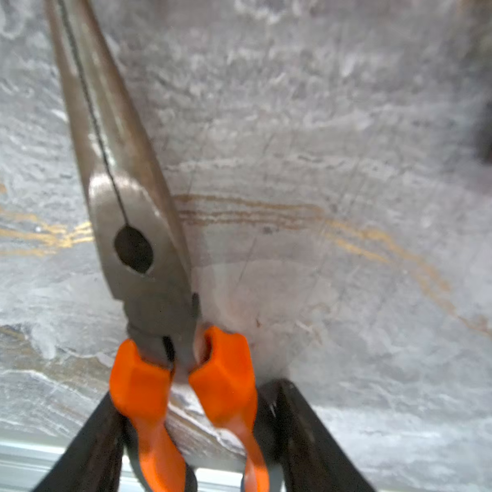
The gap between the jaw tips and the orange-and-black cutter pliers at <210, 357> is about 2.7 centimetres.
